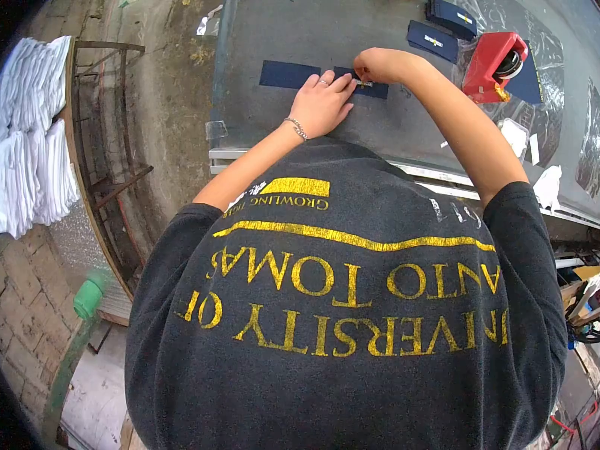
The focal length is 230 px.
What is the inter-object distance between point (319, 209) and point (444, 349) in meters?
0.137

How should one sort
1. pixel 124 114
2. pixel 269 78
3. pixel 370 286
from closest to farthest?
1. pixel 370 286
2. pixel 269 78
3. pixel 124 114

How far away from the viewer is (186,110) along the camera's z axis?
3.534ft

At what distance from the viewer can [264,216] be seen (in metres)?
0.177

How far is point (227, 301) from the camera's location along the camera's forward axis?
0.466 ft

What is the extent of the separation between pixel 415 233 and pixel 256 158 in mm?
238

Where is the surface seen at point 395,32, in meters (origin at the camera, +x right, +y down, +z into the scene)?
(0.175, -0.379, 0.302)

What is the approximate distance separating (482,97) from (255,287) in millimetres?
533

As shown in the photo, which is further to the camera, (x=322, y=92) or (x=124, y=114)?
(x=124, y=114)

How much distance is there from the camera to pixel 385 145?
42.6cm

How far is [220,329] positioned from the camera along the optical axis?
0.132 meters

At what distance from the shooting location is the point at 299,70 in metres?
0.364

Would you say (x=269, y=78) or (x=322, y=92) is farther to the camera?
(x=269, y=78)

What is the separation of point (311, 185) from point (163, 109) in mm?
1368

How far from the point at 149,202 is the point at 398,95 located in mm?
1604

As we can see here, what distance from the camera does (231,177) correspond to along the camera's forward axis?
1.001 ft

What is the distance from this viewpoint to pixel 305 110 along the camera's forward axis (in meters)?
0.333

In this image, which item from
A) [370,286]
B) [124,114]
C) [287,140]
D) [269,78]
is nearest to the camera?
[370,286]

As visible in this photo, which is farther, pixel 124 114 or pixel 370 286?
pixel 124 114

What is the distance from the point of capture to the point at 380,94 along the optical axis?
0.372m

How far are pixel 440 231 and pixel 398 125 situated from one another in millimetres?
331

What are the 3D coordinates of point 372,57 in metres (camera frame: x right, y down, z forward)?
(0.102, -0.254, 0.268)

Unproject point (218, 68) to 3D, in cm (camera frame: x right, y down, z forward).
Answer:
(-17.1, -30.6, 35.8)
